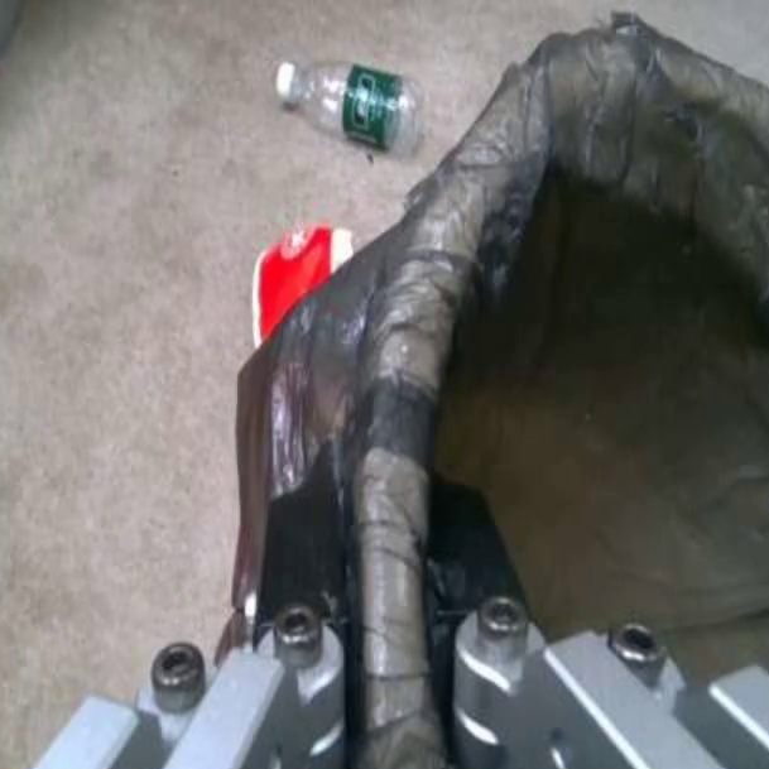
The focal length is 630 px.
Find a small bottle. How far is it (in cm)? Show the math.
Position in the image: (370, 105)
Opposite edges: (277, 74), (421, 122)
Size in pixels = √((421 − 277)² + (122 − 74)²) = 152 px
Real size ≈ 18.0 cm
Depth = focal length × real size ÷ size in pixels = 630 × 18.0 ÷ 152 = 74.6 cm
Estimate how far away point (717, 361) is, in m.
0.192
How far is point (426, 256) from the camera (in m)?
0.144
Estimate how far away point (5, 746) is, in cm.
39.1
